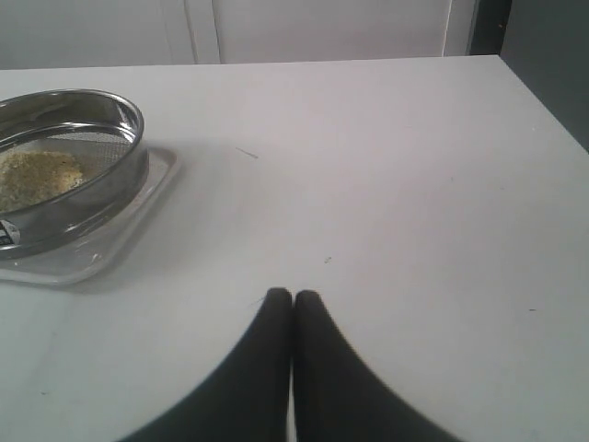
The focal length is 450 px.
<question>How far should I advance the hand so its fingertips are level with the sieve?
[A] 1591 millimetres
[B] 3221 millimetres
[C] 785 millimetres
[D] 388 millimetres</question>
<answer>[D]</answer>
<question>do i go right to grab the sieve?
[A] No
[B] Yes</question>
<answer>[A]</answer>
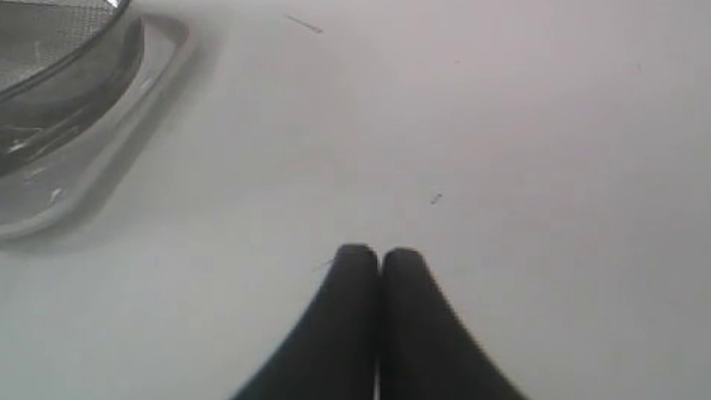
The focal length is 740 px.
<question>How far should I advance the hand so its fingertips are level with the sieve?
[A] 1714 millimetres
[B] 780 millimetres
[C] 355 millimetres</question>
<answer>[C]</answer>
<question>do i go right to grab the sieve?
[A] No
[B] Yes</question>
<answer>[A]</answer>
